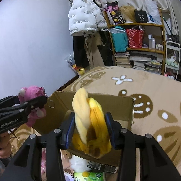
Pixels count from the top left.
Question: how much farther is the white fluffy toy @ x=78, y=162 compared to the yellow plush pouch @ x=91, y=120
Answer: About 5 cm.

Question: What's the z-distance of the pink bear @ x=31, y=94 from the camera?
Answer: Estimated at 13 cm.

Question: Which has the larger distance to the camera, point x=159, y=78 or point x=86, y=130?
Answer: I'd go with point x=159, y=78.

